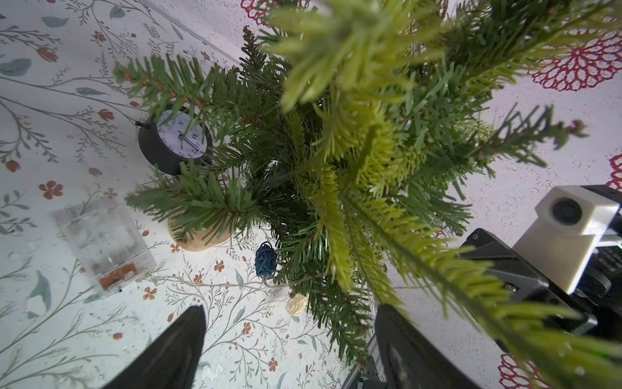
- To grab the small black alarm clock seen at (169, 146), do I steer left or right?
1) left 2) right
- 1
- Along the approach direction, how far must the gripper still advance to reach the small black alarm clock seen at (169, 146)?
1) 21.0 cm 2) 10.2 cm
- 1
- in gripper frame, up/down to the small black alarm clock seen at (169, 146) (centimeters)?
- Up: 1.2 cm.
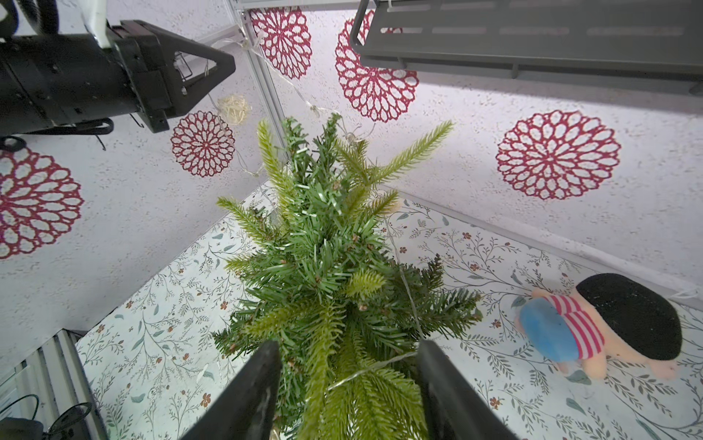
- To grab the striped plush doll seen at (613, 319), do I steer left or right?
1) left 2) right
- 2
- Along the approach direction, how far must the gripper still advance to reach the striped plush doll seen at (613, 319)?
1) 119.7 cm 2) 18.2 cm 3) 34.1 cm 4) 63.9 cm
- 2
